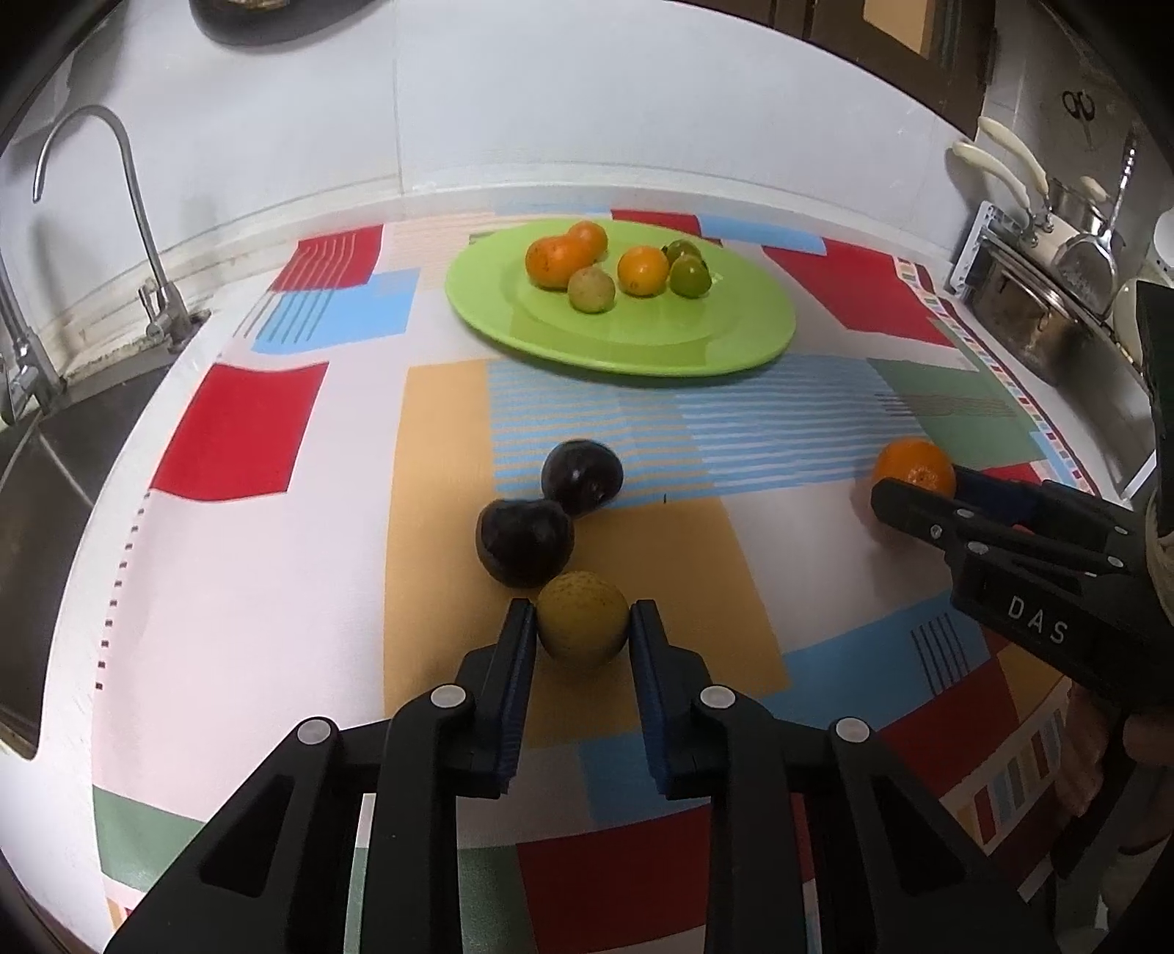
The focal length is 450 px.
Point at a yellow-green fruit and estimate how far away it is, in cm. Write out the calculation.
Pixel: (582, 618)
Edges: (577, 571), (591, 667)
Apparent size = √((591 − 577)² + (667 − 571)²) = 97 px
Real size ≈ 2.6 cm
Depth = focal length × real size ÷ apparent size = 450 × 2.6 ÷ 97 = 12.1 cm
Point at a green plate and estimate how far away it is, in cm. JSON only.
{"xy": [660, 344], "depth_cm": 23.1}
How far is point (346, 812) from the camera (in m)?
0.06
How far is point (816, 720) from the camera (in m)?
0.12
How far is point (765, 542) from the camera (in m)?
0.16
